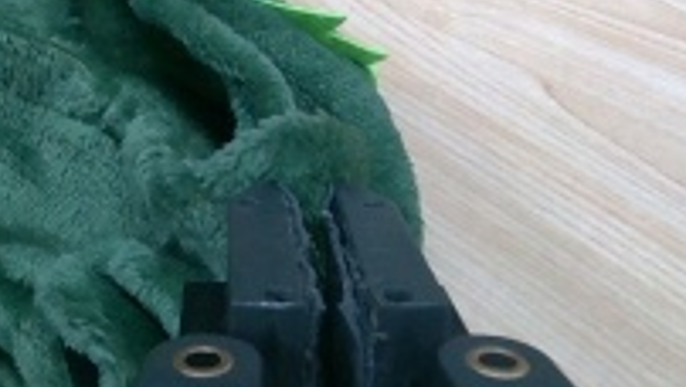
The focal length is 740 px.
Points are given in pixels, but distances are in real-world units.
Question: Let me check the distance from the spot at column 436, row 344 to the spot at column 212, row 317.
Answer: Roughly 2.5 centimeters.

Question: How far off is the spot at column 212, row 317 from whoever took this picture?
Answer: Roughly 8.4 centimeters.

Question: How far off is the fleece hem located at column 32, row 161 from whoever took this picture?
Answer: Roughly 13.0 centimeters.

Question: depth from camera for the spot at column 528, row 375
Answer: Roughly 7.3 centimeters.

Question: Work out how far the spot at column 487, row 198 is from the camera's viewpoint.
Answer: Roughly 22.3 centimeters.

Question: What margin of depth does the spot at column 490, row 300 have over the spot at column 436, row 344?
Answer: Roughly 12.4 centimeters.

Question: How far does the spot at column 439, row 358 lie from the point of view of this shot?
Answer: Roughly 7.5 centimeters.

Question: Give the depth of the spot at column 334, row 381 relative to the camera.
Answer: Roughly 8.7 centimeters.

